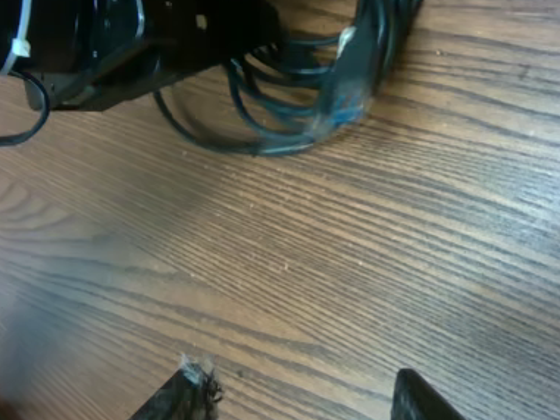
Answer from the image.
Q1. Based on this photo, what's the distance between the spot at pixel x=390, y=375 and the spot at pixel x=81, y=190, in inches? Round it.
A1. 10

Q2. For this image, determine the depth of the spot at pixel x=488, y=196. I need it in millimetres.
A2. 188

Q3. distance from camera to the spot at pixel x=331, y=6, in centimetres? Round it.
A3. 23

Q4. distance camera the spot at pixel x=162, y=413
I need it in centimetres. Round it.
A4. 7

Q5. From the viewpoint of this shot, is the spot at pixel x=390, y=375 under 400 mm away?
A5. yes

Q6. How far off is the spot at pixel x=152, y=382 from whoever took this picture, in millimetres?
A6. 309

